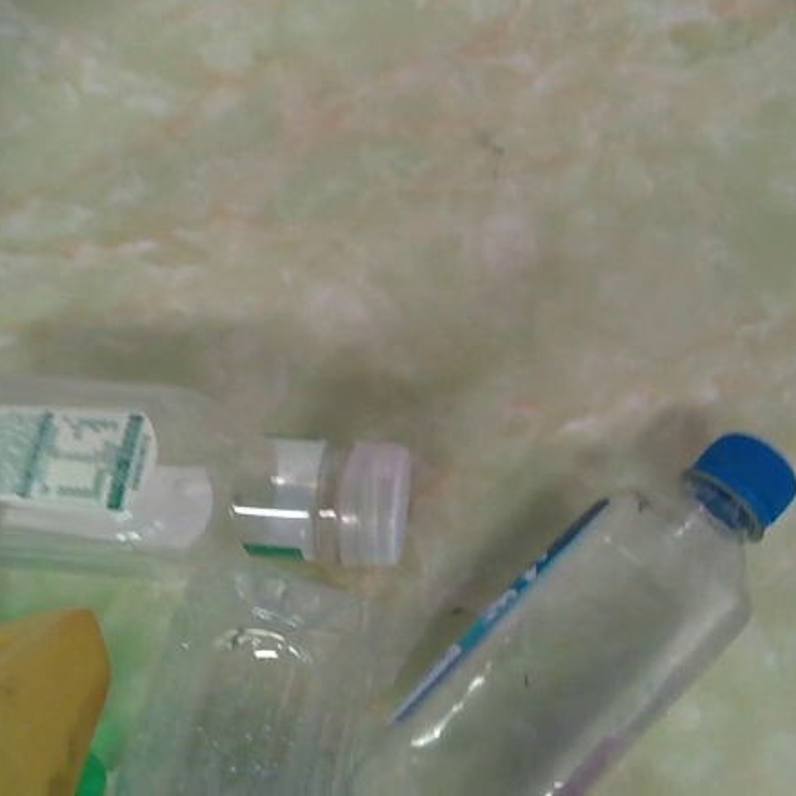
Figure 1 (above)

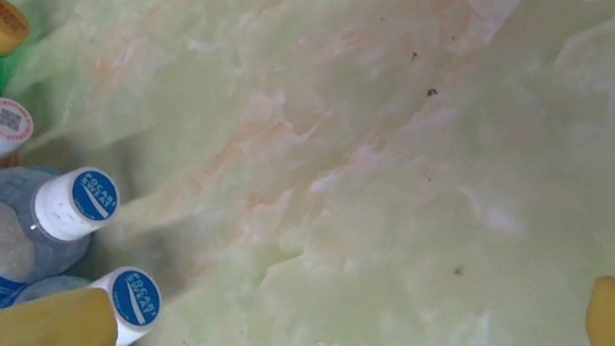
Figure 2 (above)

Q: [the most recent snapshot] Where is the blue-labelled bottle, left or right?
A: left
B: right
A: A
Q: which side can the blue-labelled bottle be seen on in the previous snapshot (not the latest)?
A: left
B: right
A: B
